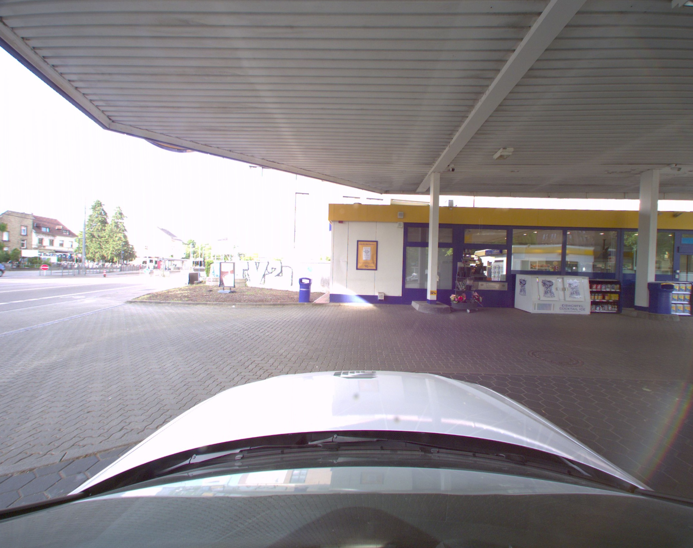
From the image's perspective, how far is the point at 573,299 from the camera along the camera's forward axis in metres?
8.21

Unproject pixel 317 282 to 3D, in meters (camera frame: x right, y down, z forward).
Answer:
(-1.90, 0.54, 14.49)

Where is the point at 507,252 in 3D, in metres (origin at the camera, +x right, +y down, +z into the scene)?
(5.56, -0.68, 9.21)

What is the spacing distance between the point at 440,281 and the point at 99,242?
275ft

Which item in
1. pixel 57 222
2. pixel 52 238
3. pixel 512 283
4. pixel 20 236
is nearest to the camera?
pixel 512 283

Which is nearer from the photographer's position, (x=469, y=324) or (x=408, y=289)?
(x=469, y=324)

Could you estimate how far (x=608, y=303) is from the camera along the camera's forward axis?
866 centimetres

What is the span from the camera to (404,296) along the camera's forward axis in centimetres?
934

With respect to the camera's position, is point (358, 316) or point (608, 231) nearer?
point (358, 316)

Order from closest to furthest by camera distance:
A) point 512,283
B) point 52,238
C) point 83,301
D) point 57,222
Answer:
point 512,283 → point 83,301 → point 52,238 → point 57,222

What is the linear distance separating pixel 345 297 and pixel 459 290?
3832mm

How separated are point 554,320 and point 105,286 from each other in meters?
26.5

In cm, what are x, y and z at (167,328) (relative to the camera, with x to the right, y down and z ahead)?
(-462, 140, 651)

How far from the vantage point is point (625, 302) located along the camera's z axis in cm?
908

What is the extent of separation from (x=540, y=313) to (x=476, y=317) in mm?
2463

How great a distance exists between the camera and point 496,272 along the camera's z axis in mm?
9616

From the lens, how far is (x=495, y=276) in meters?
9.94

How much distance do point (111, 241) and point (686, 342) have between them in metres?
87.6

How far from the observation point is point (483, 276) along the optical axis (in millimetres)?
10647

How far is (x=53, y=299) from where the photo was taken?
1248 centimetres

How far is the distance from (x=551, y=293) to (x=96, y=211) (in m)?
89.9

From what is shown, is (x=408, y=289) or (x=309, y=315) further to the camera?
(x=408, y=289)

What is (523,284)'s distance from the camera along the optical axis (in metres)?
8.67
